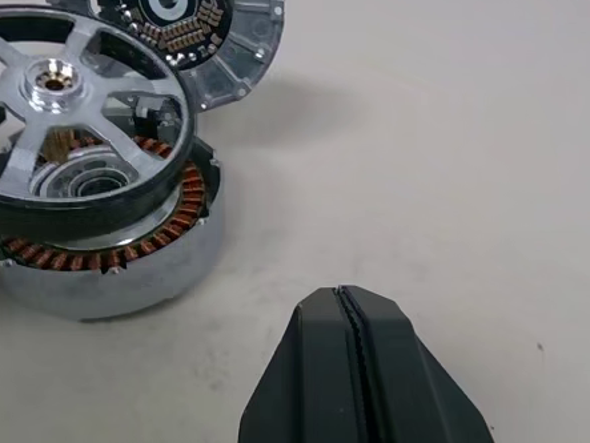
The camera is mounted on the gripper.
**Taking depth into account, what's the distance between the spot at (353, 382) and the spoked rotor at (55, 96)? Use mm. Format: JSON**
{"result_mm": 148}

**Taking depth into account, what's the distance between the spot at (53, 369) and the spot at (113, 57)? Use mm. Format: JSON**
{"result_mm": 120}

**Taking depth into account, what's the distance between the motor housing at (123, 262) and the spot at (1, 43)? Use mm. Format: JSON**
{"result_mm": 83}

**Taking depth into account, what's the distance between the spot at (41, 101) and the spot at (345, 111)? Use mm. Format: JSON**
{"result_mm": 160}

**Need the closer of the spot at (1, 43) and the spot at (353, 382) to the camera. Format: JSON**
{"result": "spot at (353, 382)"}

